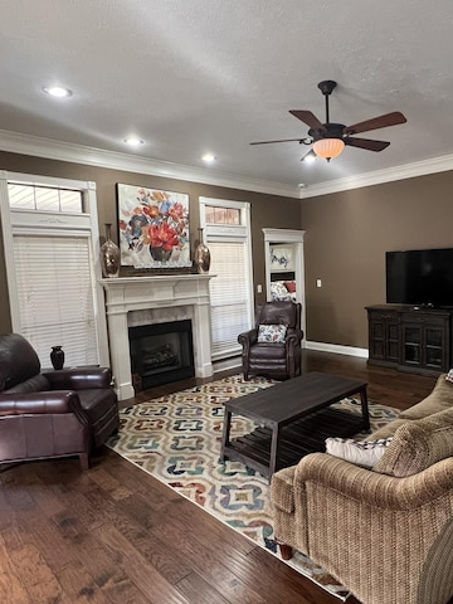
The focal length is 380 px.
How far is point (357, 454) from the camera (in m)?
1.756
